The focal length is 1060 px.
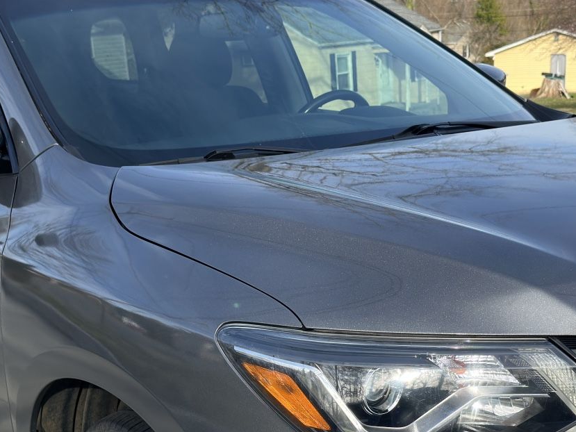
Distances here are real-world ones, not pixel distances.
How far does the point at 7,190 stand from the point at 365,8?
1.74 m

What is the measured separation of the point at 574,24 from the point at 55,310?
3684 centimetres

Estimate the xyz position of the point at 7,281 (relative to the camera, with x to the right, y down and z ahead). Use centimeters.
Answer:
(-69, 16, 263)

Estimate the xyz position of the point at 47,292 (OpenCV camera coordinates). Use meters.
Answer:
(-0.55, 0.18, 2.45)

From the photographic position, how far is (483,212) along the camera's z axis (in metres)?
2.13

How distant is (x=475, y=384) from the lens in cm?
177

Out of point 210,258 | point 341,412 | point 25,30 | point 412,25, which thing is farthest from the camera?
point 412,25

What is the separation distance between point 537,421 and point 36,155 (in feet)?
4.87

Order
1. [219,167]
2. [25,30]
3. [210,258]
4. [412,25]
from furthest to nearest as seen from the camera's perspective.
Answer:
[412,25], [25,30], [219,167], [210,258]

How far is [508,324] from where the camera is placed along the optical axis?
5.87 feet

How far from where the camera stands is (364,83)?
3.29 metres

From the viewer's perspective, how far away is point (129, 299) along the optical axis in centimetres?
217

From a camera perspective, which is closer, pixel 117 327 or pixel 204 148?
pixel 117 327

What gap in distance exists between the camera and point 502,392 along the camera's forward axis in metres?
1.76

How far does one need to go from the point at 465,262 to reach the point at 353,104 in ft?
4.66

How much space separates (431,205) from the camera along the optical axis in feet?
7.16

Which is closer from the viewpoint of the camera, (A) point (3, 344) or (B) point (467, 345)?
(B) point (467, 345)

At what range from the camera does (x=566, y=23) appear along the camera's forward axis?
137ft

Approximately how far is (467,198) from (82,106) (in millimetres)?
1112

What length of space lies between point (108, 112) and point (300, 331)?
46.5 inches

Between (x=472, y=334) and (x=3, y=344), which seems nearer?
(x=472, y=334)

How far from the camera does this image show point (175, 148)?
2.76 meters

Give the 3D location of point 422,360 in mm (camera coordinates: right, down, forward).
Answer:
(229, 245, 1788)
